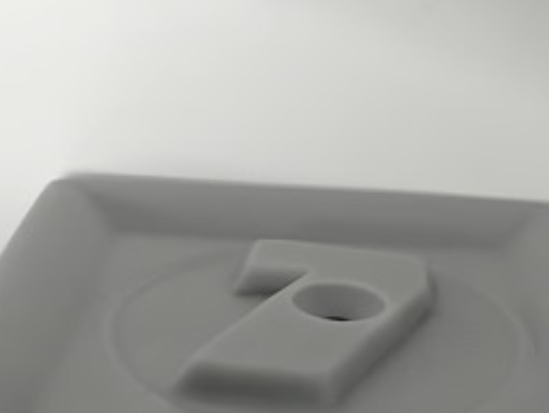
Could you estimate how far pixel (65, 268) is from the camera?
approximately 3.8 in
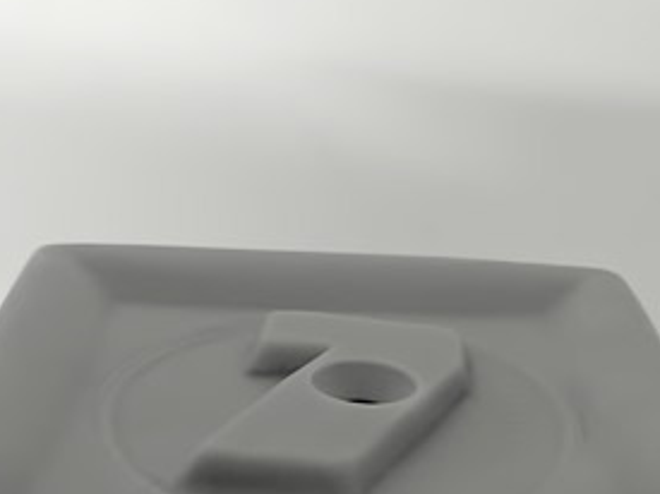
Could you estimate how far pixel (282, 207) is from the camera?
approximately 8.1 in
